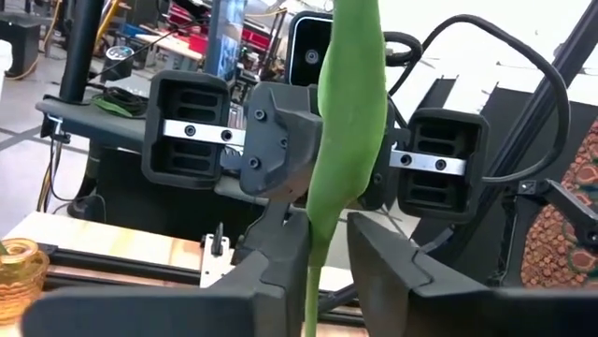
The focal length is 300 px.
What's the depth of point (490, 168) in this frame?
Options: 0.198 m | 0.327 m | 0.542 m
0.542 m
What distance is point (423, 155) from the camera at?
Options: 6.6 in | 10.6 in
6.6 in
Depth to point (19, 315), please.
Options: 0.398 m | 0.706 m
0.398 m
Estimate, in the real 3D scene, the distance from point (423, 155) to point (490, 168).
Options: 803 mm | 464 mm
464 mm
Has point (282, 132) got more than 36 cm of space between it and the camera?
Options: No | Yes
No
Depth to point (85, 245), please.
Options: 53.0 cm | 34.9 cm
53.0 cm
